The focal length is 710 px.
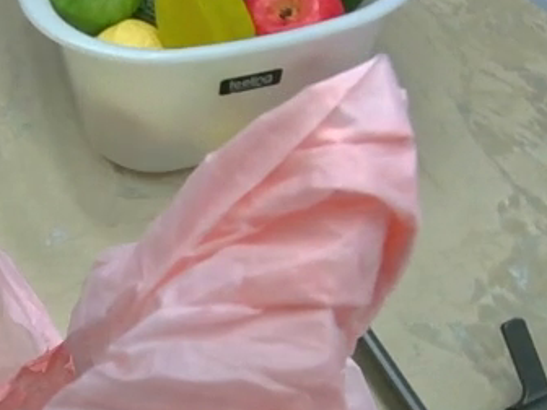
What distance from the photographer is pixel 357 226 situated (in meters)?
0.083

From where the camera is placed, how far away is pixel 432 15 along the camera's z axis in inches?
28.72

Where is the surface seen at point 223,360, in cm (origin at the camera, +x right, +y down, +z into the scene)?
(-0.5, 1.6, 7.1)

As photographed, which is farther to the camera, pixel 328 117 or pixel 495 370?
pixel 495 370

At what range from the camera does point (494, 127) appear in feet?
2.093

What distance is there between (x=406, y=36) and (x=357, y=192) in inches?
25.60

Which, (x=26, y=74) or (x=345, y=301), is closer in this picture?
(x=345, y=301)

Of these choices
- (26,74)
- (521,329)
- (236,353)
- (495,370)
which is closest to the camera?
(236,353)

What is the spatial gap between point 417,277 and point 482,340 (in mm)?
62

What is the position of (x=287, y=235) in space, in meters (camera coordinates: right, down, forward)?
(0.001, 0.004, 0.082)

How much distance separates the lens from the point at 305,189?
0.268 ft

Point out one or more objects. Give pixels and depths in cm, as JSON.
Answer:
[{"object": "white basket", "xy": [176, 103], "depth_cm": 49.0}]

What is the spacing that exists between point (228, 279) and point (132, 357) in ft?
0.045

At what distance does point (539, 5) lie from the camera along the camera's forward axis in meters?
0.753

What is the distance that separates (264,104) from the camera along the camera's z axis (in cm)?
52.9

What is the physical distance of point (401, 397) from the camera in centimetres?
44.9

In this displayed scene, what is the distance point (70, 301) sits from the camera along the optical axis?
19.14 inches

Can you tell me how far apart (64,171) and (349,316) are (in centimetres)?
51.5
